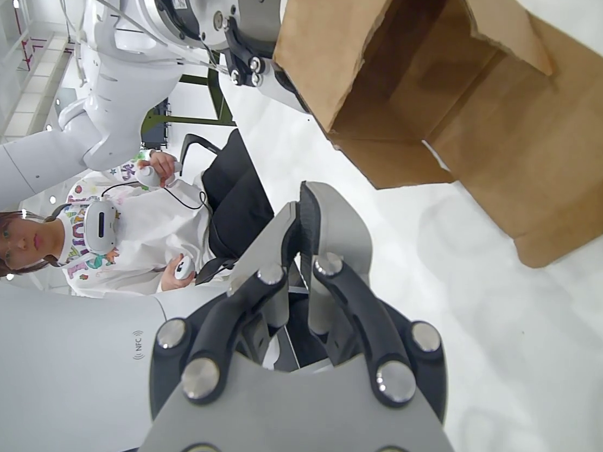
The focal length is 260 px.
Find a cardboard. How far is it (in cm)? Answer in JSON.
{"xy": [532, 156], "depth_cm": 12.0}
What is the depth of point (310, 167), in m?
0.30
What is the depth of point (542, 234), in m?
0.12
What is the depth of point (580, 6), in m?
0.10
